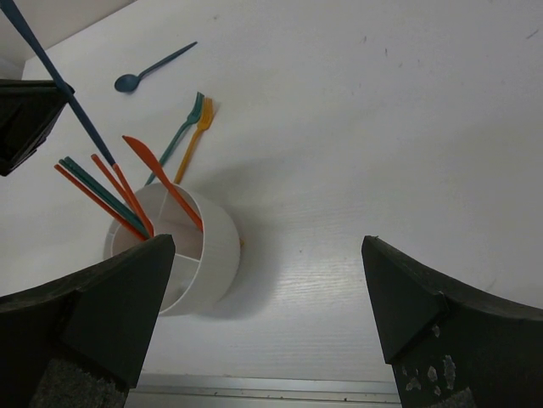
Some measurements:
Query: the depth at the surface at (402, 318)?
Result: 0.096 m from the camera.
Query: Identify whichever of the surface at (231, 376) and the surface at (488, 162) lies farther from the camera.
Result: The surface at (231, 376).
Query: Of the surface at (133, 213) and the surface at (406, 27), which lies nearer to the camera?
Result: It's the surface at (133, 213).
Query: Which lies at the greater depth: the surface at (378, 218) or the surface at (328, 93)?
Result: My answer is the surface at (328, 93).
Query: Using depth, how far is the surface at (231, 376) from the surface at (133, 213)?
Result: Around 0.218 m.
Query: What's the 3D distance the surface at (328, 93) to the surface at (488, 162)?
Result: Straight line: 0.202 m.
